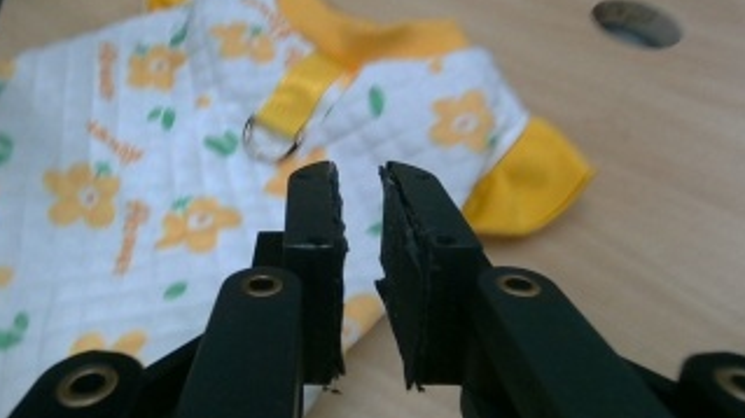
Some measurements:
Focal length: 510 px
the yellow strap near <314, 73> aperture needed = 19 mm
estimated depth of the yellow strap near <314, 73> = 223 mm
